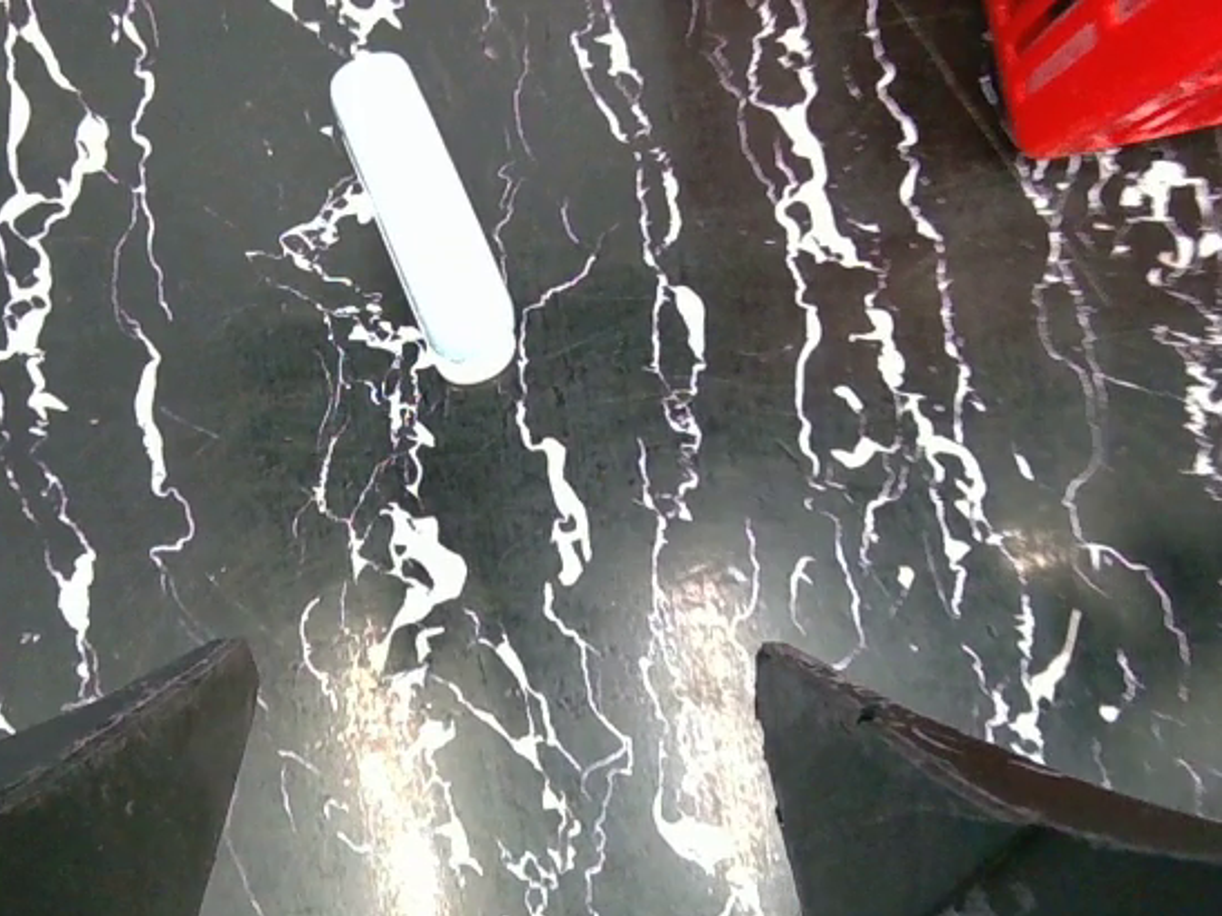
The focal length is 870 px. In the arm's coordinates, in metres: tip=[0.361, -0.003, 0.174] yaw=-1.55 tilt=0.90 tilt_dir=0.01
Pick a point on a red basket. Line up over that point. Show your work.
Red basket: pixel (1095, 72)
Where the gripper would land: (498, 615)
Error right in the picture ~ 0.182 m
Error up in the picture ~ 0.170 m
Picture right, in the arm's axes = (cos(yaw), sin(yaw)) = (cos(-1.55), sin(-1.55)) = (0.021, -1.000)
Picture up, in the arm's axes = (-sin(yaw), cos(yaw)) = (1.000, 0.021)
Move = error right * picture right + error up * picture up = 0.182 * (0.021, -1.000) + 0.170 * (1.000, 0.021) = (0.174, -0.178) m
Goal = tip + move = (0.361, -0.003) + (0.174, -0.178) = (0.535, -0.181) m
Length of the move = sqrt(0.174**2 + (-0.178)**2) = 0.249 m
Lined up before the move (within 0.02 m)? 0.249 >= 0.02, so no
